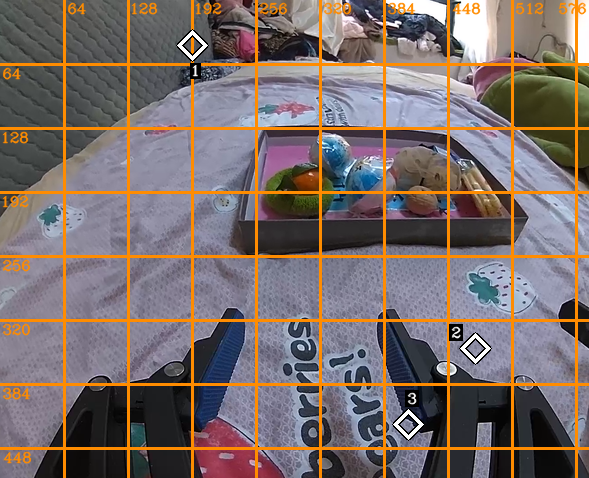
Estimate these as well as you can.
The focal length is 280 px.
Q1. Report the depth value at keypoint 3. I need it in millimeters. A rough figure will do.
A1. 115

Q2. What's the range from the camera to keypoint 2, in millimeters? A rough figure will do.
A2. 147

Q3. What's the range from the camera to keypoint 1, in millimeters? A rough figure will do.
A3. 1072

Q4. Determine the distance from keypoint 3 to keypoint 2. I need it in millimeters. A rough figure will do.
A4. 73

